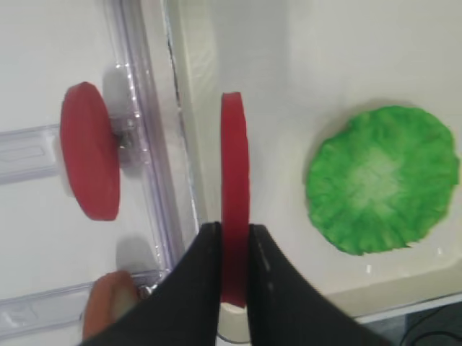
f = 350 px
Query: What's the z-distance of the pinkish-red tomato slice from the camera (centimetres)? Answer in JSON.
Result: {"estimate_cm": 10.7}
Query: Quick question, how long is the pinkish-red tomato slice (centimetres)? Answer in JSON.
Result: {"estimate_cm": 6.9}
